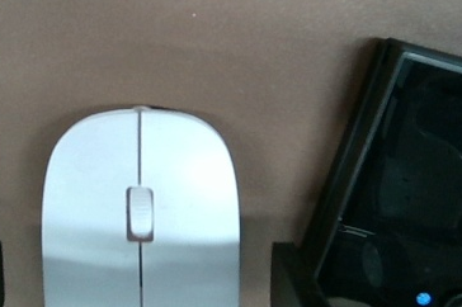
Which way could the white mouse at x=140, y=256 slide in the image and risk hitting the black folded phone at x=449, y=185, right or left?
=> right
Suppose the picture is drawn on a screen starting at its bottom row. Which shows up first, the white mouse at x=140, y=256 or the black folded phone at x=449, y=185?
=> the white mouse
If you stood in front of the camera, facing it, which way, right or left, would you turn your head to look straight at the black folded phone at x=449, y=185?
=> left
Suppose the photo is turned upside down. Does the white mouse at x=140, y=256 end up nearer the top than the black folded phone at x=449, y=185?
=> yes
